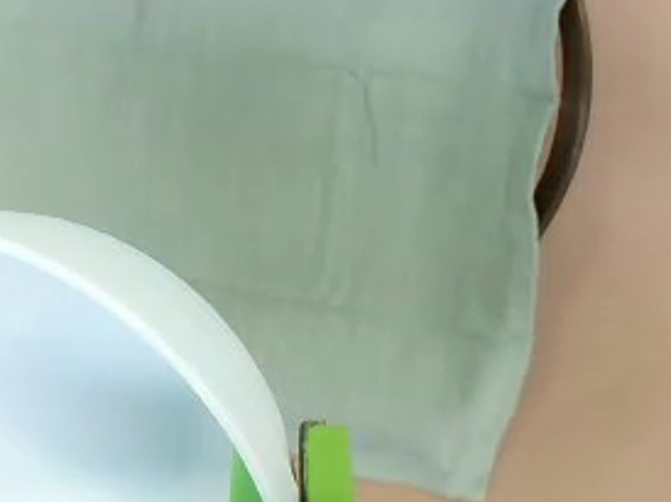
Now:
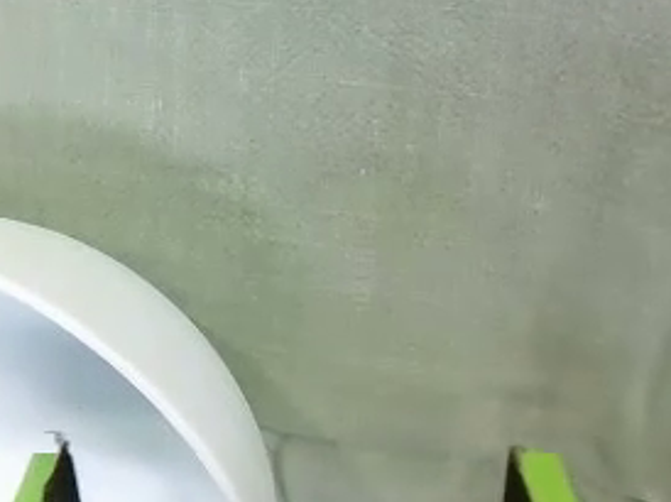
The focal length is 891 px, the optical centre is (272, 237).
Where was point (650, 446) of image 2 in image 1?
[532, 54]
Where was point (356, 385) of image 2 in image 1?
[403, 42]
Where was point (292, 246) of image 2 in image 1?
out of view
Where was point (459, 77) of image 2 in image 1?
out of view
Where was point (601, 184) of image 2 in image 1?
out of view
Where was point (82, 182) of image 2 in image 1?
out of view
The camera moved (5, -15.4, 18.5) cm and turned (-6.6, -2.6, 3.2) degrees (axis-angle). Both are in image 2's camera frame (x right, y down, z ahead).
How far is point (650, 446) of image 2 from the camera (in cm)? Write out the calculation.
In image 1: (532, 54)
Lens distortion: too large to triangulate
Depth: about 14.0 cm
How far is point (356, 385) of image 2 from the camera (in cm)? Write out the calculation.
In image 1: (403, 42)
Lens distortion: small
Without the rotation = (403, 42) rotated by (6.6, 2.6, -3.2) degrees = (435, -79)
Parallax in y = -79 - 385 = -464 px
Pixels from centre = -79 - 237 = -316 px
Depth = (focal length * move down - pixels from centre * move ahead) / parallax = (891 * (-15.4) - (-316) * 18.5) / (-464) = (-13721.4 - (-5846)) / (-464) = -7875.4 / (-464) = 17.0 cm
